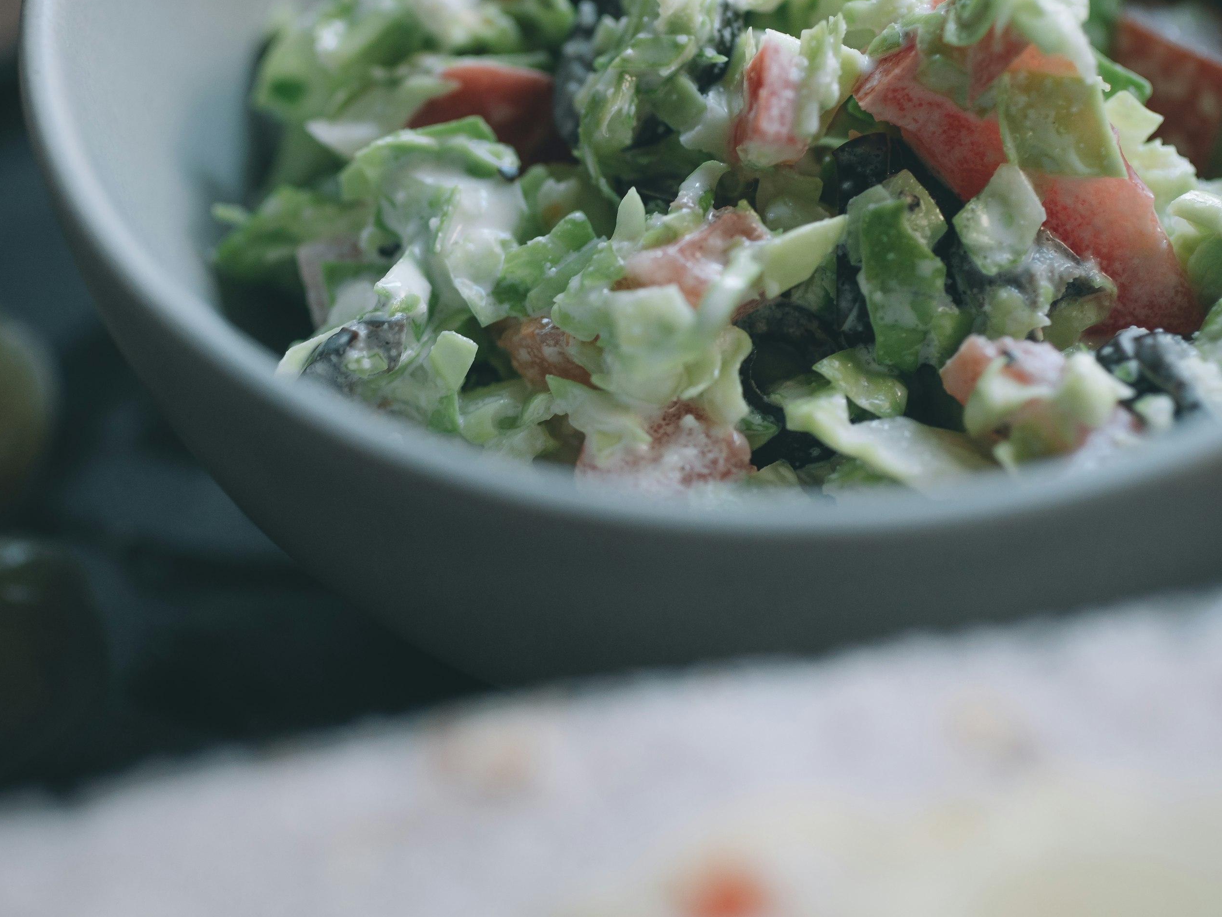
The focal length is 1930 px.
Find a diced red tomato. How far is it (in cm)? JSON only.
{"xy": [1037, 410], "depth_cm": 14.5}
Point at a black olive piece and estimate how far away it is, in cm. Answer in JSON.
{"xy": [1024, 276], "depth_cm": 15.3}
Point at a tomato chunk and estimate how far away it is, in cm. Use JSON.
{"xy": [1122, 248], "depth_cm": 15.9}
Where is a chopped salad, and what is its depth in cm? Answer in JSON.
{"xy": [792, 164], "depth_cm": 16.1}
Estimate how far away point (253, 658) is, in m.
0.185
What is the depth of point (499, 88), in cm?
17.8
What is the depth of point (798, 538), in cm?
12.5
